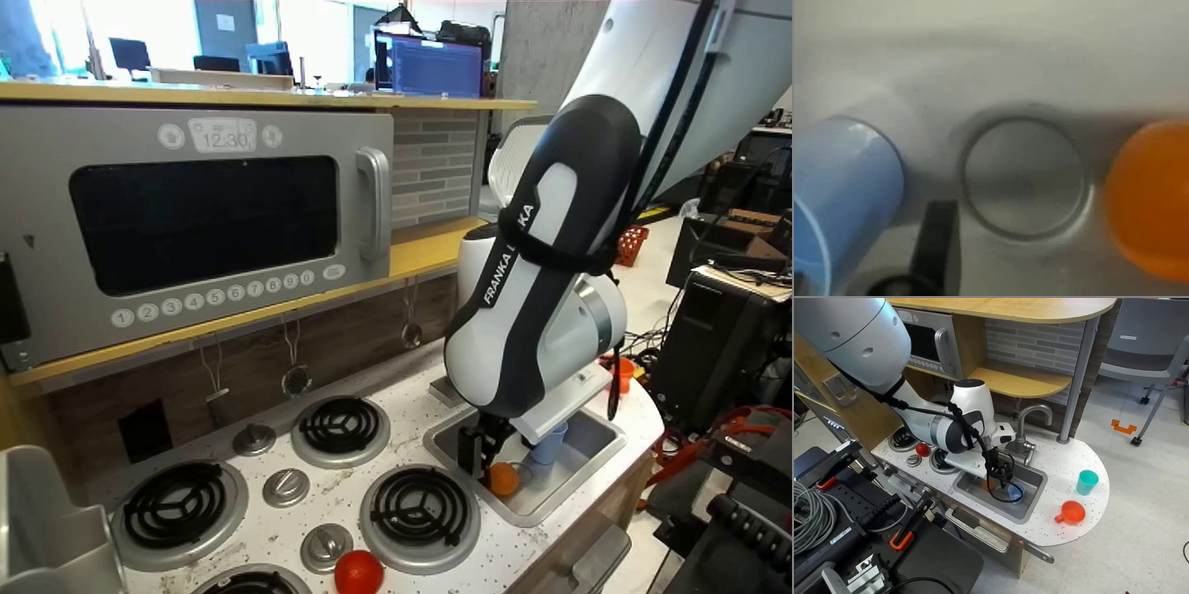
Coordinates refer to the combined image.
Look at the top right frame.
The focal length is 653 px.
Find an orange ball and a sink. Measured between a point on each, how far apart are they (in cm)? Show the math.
Orange ball: at (1186, 199), depth ≈ 14.8 cm
Sink: at (1029, 29), depth ≈ 18.4 cm
Gap in the image plane ≈ 5.8 cm
Depth gap = 18.4 - 14.8 = 3.6 cm
Straight-line distance = √(gap in the image plane² + depth gap²) = √(5.8² + 3.6²) = 6.8 cm
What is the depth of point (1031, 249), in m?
0.20
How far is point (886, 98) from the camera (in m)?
0.20
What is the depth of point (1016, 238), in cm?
19.8
